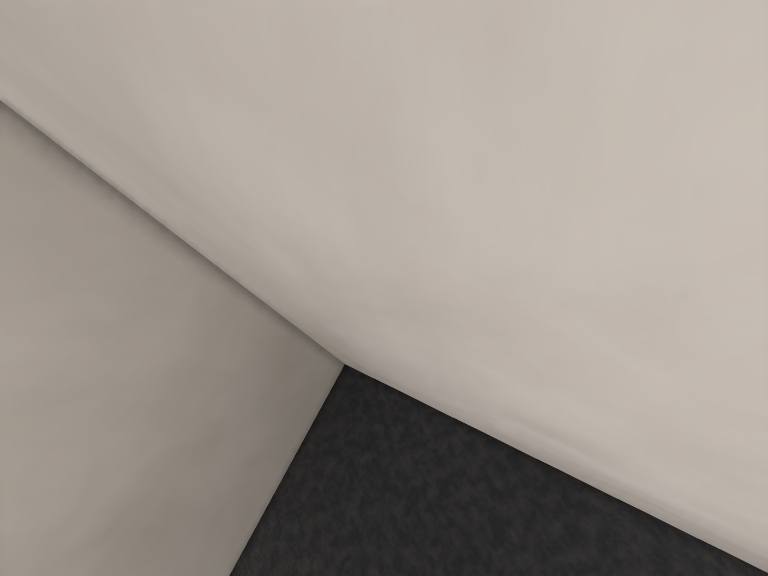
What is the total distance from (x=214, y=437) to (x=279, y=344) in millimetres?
342

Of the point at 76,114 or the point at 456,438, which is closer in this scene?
the point at 76,114

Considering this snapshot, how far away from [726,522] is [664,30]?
88.0 centimetres

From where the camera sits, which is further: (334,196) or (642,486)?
(642,486)

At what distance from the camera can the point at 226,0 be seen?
12.3 cm

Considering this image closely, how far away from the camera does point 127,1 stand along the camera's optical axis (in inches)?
5.82

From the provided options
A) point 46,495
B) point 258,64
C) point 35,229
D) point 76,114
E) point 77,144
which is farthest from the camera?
point 46,495

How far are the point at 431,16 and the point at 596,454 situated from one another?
0.730 m

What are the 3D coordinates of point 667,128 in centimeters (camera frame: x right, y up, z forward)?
(9.5, 5.3, 9.1)

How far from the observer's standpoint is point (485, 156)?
12.8cm

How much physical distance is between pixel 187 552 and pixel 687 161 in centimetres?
144.5

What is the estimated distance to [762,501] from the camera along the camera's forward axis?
335 millimetres

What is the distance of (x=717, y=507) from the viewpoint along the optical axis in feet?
1.482

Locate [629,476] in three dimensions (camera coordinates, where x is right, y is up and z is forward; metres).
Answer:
(0.510, -0.391, 0.562)

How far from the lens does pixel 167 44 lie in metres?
0.160

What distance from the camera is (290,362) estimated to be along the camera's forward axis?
109.0 centimetres

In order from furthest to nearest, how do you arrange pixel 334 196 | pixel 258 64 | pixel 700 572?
pixel 700 572 → pixel 334 196 → pixel 258 64

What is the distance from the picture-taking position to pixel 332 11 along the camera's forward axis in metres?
0.107

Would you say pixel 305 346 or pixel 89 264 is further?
pixel 305 346

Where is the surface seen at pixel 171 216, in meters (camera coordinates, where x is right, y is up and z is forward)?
(-0.396, 0.133, 0.504)

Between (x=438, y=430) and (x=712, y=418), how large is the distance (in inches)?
43.18

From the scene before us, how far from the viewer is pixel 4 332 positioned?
17.85 inches

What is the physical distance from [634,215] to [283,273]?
459 mm
